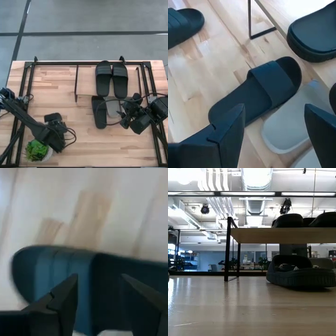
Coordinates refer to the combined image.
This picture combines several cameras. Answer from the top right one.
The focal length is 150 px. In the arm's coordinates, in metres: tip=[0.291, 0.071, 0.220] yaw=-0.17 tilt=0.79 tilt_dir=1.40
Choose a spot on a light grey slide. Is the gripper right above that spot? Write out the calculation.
Light grey slide: pixel (295, 125)
Spot straight below the gripper: (270, 139)
Offset right in the image ≈ 0.055 m
Offset up in the image ≈ 0.031 m
Image right, in the arm's axes = (cos(yaw), sin(yaw)) = (cos(-0.17), sin(-0.17)) = (0.986, -0.169)
Image up, in the arm's axes = (-sin(yaw), cos(yaw)) = (0.169, 0.986)
Move = offset right · image right + offset up · image up = 0.055 · (0.986, -0.169) + 0.031 · (0.169, 0.986) = (0.059, 0.021) m
New position = tip + move = (0.291, 0.071) + (0.059, 0.021) = (0.350, 0.092) m
Length of the move = √(0.059² + 0.021²) = 0.063 m
Lined up (within 0.02 m)? 0.063 ≥ 0.02, so no
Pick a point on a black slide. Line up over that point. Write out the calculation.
Black slide: pixel (256, 94)
Spot straight below the gripper: (270, 139)
Offset right in the image ≈ -0.028 m
Offset up in the image ≈ 0.088 m
Image right, in the arm's axes = (cos(yaw), sin(yaw)) = (cos(-0.17), sin(-0.17)) = (0.986, -0.169)
Image up, in the arm's axes = (-sin(yaw), cos(yaw)) = (0.169, 0.986)
Move = offset right · image right + offset up · image up = -0.028 · (0.986, -0.169) + 0.088 · (0.169, 0.986) = (-0.013, 0.091) m
New position = tip + move = (0.291, 0.071) + (-0.013, 0.091) = (0.278, 0.162) m
Length of the move = √((-0.013)² + 0.091²) = 0.092 m
Already lined up (within 0.02 m)? 0.092 ≥ 0.02, so no
